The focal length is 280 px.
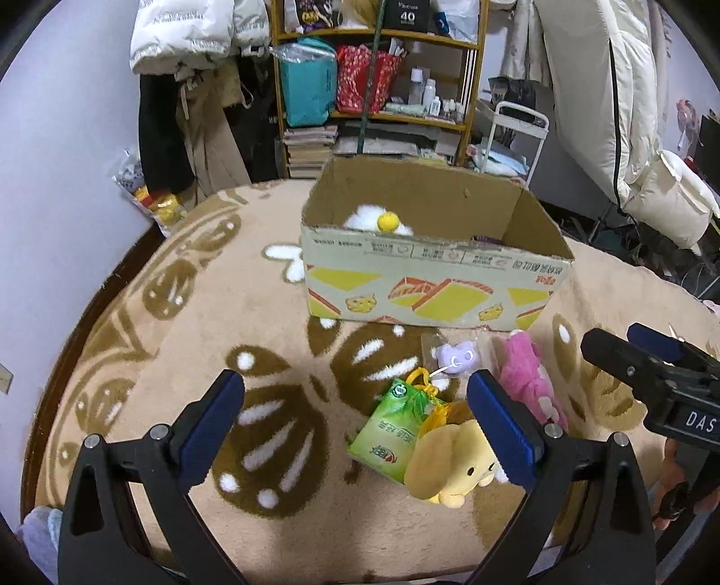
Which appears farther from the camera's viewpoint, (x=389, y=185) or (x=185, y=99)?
(x=185, y=99)

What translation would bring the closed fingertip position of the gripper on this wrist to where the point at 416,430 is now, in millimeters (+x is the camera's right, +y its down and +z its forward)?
(45, 66, 54)

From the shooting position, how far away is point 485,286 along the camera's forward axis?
0.726ft

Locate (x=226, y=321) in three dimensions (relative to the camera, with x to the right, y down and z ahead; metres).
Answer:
(-0.137, 0.029, 0.270)

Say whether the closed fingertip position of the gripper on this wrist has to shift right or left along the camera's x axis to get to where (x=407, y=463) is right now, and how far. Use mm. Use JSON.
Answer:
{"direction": "right", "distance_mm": 37}

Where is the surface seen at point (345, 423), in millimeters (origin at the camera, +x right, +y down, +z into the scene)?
(-9, 109, 216)

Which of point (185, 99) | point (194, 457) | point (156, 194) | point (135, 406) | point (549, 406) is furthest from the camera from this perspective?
point (156, 194)

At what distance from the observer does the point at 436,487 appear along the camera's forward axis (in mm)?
131

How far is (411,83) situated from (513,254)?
940 mm

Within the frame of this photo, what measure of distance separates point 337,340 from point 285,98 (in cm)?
89.0

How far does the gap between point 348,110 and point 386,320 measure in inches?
33.33

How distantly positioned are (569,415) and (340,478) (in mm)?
241

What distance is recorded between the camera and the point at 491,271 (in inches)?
8.12

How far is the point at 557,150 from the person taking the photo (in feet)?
3.096

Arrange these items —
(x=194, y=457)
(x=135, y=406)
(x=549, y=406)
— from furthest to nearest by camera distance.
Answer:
(x=135, y=406) → (x=549, y=406) → (x=194, y=457)

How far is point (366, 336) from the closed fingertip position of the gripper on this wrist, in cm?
13.8

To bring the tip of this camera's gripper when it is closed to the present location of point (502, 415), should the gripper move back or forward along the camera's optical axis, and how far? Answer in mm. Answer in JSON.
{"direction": "back", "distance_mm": 54}

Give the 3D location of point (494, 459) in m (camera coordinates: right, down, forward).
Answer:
(0.098, 0.117, 0.153)

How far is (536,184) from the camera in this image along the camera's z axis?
1.131 metres

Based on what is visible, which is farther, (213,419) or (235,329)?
(235,329)

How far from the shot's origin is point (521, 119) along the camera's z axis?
61.0 cm

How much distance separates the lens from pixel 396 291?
9.27 inches

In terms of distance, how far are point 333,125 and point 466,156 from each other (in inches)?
19.52

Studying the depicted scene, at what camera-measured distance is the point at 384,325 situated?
276mm

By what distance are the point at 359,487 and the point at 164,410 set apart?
19.3 cm

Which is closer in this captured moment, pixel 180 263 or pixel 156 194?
pixel 180 263

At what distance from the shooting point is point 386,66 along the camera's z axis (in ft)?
2.218
